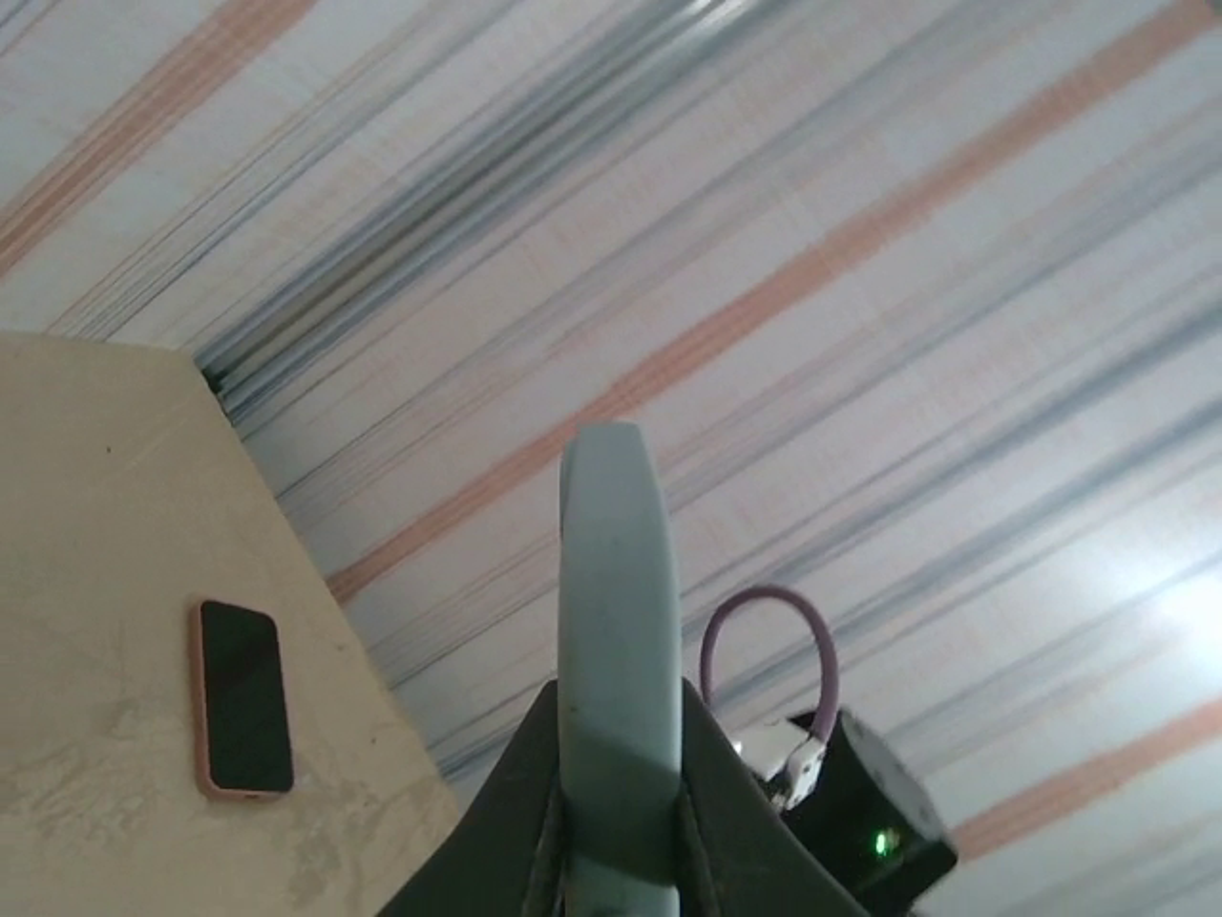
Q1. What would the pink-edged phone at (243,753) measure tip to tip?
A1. approx. 0.146 m

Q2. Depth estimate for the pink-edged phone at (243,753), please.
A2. approx. 0.513 m

